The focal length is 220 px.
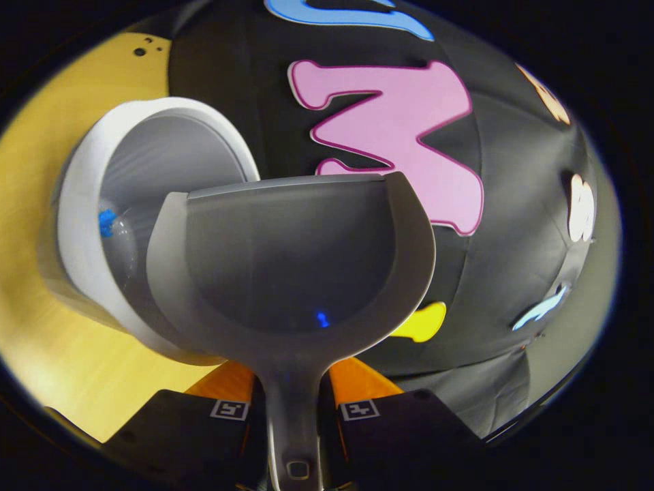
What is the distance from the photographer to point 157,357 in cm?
26.8

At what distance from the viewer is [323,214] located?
0.593 feet

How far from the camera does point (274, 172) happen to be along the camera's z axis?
0.373 m

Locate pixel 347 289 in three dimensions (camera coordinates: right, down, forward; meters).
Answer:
(0.017, 0.039, 0.167)

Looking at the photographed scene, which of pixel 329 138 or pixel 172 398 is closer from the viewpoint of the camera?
pixel 172 398

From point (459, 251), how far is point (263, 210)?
1.373 ft

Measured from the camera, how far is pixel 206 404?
0.181 ft

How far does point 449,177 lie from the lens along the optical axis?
1.131 feet

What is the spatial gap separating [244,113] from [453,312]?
0.706 metres

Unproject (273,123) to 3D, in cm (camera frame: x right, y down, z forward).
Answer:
(-8.5, -24.9, 32.6)

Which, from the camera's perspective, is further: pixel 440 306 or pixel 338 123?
pixel 440 306

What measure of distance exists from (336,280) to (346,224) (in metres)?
0.053

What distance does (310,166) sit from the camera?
36.5 centimetres

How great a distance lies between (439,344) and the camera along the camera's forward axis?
1.886ft

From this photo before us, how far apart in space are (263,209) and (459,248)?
0.414 metres

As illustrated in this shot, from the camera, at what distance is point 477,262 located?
0.417m

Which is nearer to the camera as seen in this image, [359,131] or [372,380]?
[372,380]

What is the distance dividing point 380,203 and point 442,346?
0.664 meters

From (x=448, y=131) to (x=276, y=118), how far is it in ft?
1.023

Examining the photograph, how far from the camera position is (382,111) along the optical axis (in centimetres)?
30.2

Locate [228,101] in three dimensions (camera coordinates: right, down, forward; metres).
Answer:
(-0.176, -0.325, 0.309)

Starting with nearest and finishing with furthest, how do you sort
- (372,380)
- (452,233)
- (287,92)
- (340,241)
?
(372,380), (340,241), (287,92), (452,233)

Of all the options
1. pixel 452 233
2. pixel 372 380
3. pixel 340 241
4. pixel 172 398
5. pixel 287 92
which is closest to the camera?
pixel 172 398
